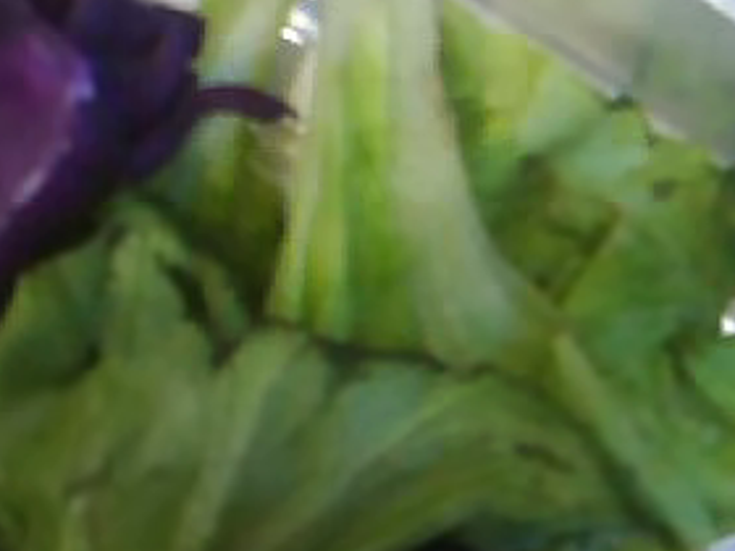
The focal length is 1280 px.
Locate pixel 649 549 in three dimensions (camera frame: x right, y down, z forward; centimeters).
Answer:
(2.5, 2.4, 11.8)

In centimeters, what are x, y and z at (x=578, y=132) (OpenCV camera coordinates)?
(1.9, -1.3, 12.4)

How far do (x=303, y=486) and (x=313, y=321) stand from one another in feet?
0.05

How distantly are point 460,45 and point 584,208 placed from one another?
19mm

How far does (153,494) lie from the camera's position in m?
0.10

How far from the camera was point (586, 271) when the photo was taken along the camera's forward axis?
120mm

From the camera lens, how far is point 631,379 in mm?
120

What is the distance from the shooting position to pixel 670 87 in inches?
4.78

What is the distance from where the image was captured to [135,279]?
10.7 centimetres

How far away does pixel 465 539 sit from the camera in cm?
11.1

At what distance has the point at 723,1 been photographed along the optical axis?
11.0 cm

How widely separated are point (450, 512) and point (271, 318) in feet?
0.07

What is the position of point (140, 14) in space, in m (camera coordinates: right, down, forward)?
(-0.020, -0.023, 0.109)

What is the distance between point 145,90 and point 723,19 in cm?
4.8

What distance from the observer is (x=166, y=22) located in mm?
111

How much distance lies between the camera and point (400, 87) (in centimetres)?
11.2
